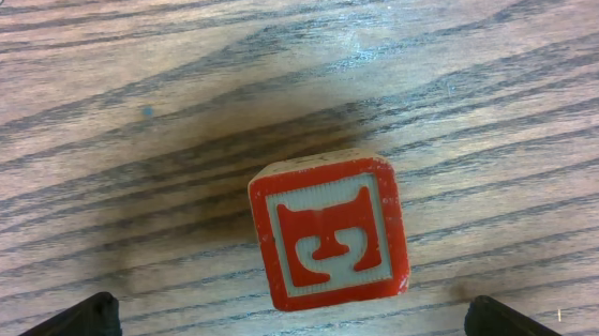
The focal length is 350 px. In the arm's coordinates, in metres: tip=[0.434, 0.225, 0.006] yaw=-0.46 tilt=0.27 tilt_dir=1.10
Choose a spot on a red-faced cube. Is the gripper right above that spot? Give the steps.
Red-faced cube: at (328, 232)
Where the gripper would land: (300, 293)
Gap right in the image ≈ 0.006 m
Gap up in the image ≈ 0.029 m
Image right, in the arm's axes = (cos(yaw), sin(yaw)) = (cos(-0.46), sin(-0.46)) = (0.896, -0.444)
Image up, in the arm's axes = (-sin(yaw), cos(yaw)) = (0.444, 0.896)
Move = gap right × image right + gap up × image up = 0.006 × (0.896, -0.444) + 0.029 × (0.444, 0.896) = (0.018, 0.023) m
New position = tip + move = (0.434, 0.225) + (0.018, 0.023) = (0.452, 0.248) m
Length of the move = √(0.018² + 0.023²) = 0.029 m
Lined up (within 0.02 m)? 0.029 ≥ 0.02, so no
